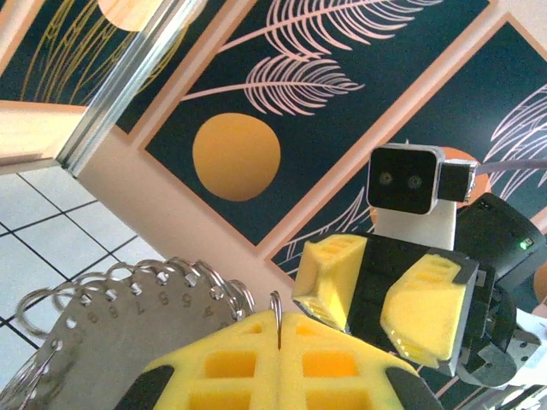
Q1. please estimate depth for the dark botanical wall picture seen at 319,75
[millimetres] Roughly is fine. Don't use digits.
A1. Six hundred twenty-five millimetres.

